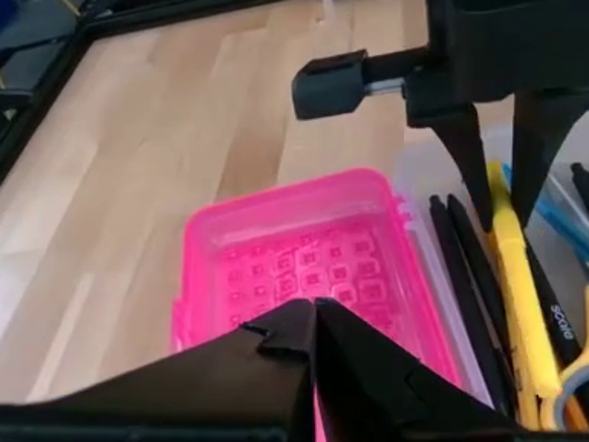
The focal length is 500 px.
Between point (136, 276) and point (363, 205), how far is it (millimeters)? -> 165 millimeters
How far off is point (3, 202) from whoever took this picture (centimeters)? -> 44.0 centimeters
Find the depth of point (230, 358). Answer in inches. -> 2.6 inches
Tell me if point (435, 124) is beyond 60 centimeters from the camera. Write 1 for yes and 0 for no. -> 0
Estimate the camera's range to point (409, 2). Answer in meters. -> 0.498 meters
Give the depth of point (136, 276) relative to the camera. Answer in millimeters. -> 344 millimeters
